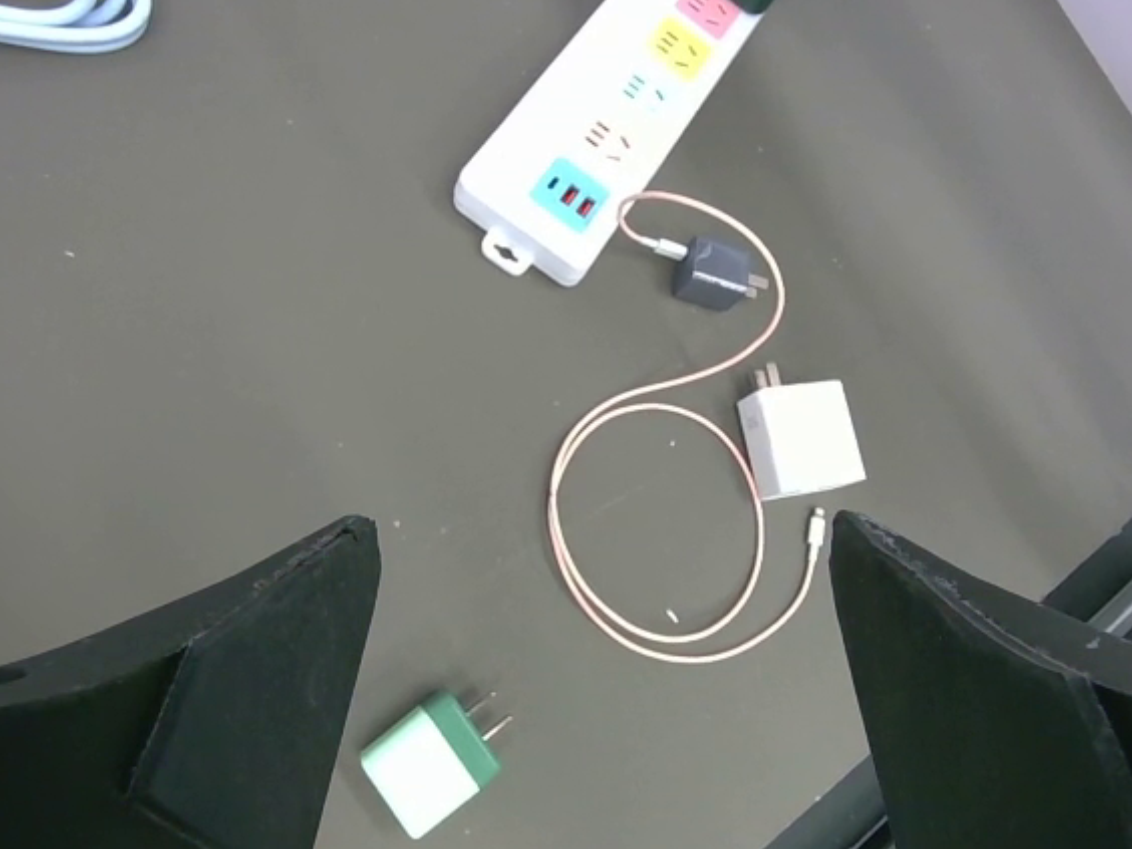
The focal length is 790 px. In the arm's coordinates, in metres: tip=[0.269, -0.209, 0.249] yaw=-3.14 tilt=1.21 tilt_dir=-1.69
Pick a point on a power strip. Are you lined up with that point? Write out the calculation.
Power strip: at (597, 125)
Going straight down, the gripper lands at: (447, 626)
Gap right in the image ≈ 0.057 m
Gap up in the image ≈ 0.261 m
Image right, in the arm's axes = (cos(yaw), sin(yaw)) = (cos(-3.14), sin(-3.14)) = (-1.000, -0.002)
Image up, in the arm's axes = (-sin(yaw), cos(yaw)) = (0.002, -1.000)
Move = gap right × image right + gap up × image up = 0.057 × (-1.000, -0.002) + 0.261 × (0.002, -1.000) = (-0.056, -0.261) m
Target = tip + move = (0.269, -0.209) + (-0.056, -0.261) = (0.213, -0.470) m
Distance to move = √((-0.056)² + (-0.261)²) = 0.267 m
Lined up (within 0.02 m)? 0.267 ≥ 0.02, so no
